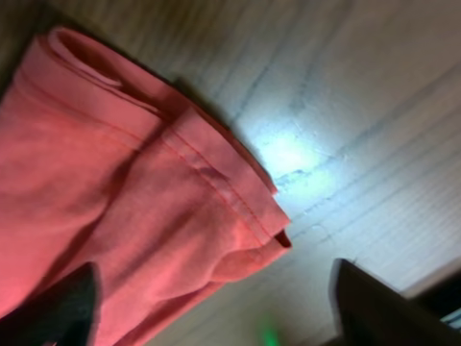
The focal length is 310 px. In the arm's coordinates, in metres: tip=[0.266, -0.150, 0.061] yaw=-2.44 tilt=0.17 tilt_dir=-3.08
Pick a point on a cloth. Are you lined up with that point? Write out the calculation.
Cloth: at (110, 182)
Where the gripper would land: (198, 197)
Error right in the image: about -0.039 m
Error up in the image: about 0.002 m
Image right, in the arm's axes = (cos(yaw), sin(yaw)) = (cos(-2.44), sin(-2.44)) = (-0.764, -0.645)
Image up, in the arm's axes = (-sin(yaw), cos(yaw)) = (0.645, -0.764)
Move = error right * image right + error up * image up = -0.039 * (-0.764, -0.645) + 0.002 * (0.645, -0.764) = (0.031, 0.024) m
Goal = tip + move = (0.266, -0.150) + (0.031, 0.024) = (0.297, -0.126) m
Length of the move = sqrt(0.031^2 + 0.024^2) = 0.039 m
Lined up (within 0.02 m)? 0.039 >= 0.02, so no
